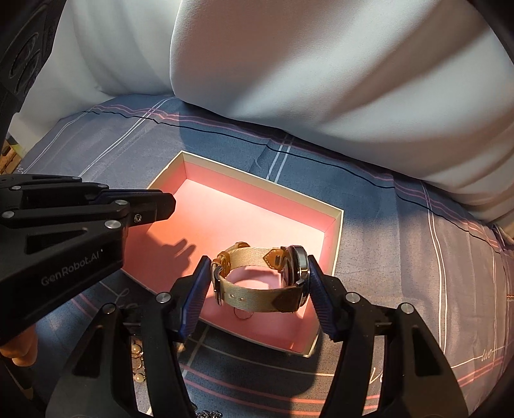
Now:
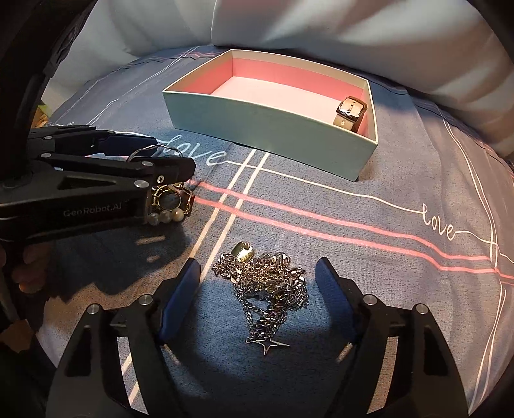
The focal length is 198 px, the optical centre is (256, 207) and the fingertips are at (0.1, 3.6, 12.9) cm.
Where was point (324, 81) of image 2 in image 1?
[290, 206]
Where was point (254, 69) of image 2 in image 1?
[209, 178]
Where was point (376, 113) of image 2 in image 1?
[345, 236]
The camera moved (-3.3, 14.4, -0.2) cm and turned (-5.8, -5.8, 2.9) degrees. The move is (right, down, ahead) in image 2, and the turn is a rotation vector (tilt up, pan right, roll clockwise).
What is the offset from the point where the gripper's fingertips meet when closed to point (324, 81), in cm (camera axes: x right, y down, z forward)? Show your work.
In image 1: (290, 206)
Lens distortion: too large to triangulate
Estimated depth ≈ 21.7 cm
Right of the camera ≈ 9.3 cm
Down from the camera ≈ -17.1 cm
Offset = (right, down, depth) − fingertips = (9.3, -17.1, 21.7) − (0.1, 3.6, 12.9) = (9.2, -20.7, 8.8) cm
Between the fingers? no
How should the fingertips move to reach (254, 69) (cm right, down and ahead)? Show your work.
In image 1: (209, 178)
Lens distortion: too large to triangulate
Estimated depth ≈ 23.8 cm
Right of the camera ≈ -0.3 cm
Down from the camera ≈ -20.3 cm
Offset = (right, down, depth) − fingertips = (-0.3, -20.3, 23.8) − (0.1, 3.6, 12.9) = (-0.4, -23.9, 10.9) cm
Between the fingers? no
